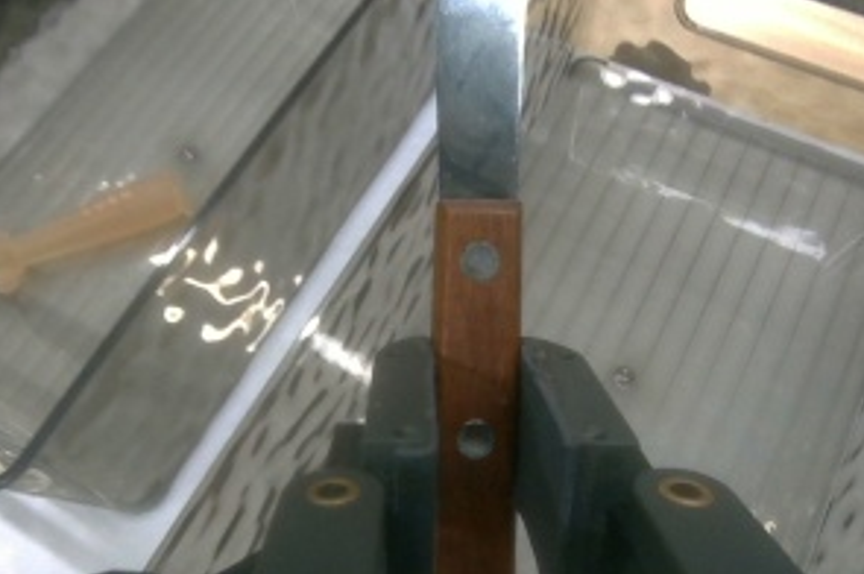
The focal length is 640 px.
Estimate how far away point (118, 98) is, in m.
0.277
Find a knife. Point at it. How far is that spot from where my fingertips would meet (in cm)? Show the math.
Where the fingertips would meet: pixel (468, 394), depth ≈ 11.2 cm
Knife: pixel (473, 39), depth ≈ 8.4 cm
Forward = object depth - fingertip depth = 8.4 - 11.2 = -2.8 cm
Right of the fingertips ≈ -0.2 cm
Down from the fingertips ≈ -4.9 cm
Distance = √(forward² + right² + down²) = √((-2.8)² + (-0.2)² + (-4.9)²) = 5.6 cm
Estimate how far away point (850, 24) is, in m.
0.211
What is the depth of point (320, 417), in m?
0.183
